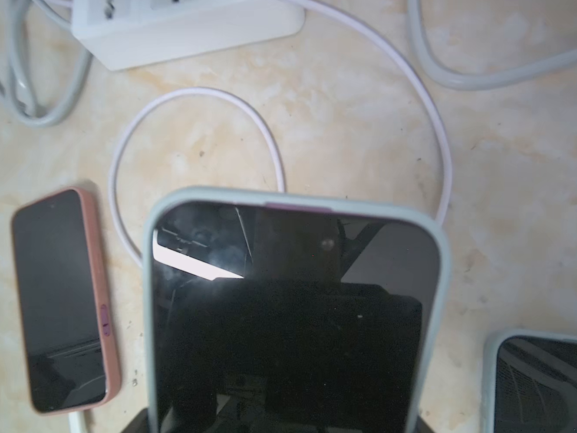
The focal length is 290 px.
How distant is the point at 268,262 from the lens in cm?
6.4

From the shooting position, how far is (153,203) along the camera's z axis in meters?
0.211

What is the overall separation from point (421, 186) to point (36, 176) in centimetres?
29.3

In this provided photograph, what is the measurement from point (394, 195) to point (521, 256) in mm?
72

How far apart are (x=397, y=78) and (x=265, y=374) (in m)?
0.180

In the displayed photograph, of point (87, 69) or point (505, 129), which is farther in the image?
point (87, 69)

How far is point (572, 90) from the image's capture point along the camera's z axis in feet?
0.550

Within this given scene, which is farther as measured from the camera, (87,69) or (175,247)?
(87,69)

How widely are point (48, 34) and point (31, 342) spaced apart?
0.778ft

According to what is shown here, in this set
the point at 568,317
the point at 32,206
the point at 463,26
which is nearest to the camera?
the point at 568,317

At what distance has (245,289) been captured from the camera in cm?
6.5

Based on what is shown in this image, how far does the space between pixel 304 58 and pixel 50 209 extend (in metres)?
0.214

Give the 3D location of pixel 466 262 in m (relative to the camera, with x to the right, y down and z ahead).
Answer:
(0.099, 0.025, 0.165)

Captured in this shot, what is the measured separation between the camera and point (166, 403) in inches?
2.70

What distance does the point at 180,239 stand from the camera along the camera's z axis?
0.209 feet

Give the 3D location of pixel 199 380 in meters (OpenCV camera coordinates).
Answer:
(-0.022, 0.038, 0.068)

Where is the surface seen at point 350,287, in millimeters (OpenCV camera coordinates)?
(14, 15, 64)

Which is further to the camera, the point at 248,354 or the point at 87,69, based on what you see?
the point at 87,69

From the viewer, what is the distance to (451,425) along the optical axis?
153 millimetres

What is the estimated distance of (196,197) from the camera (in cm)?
6.3

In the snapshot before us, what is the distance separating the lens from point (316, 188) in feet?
0.618

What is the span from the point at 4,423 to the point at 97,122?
23.4 cm

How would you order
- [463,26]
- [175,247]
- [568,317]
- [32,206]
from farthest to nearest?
1. [32,206]
2. [463,26]
3. [568,317]
4. [175,247]
